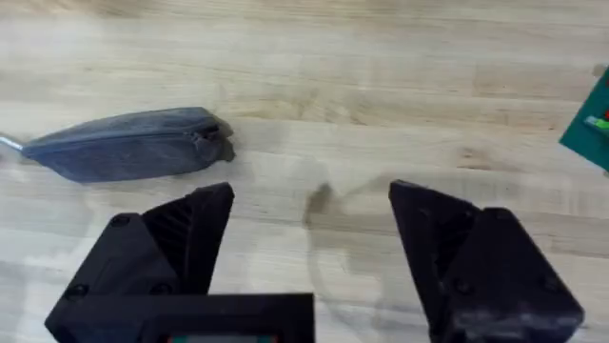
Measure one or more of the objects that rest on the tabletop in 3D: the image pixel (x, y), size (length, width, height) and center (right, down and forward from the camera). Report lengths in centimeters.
dark gray pouch: [181, 140]; [23.3, 7.5, 8.7]; [-22.0, -2.7, 43.7] cm

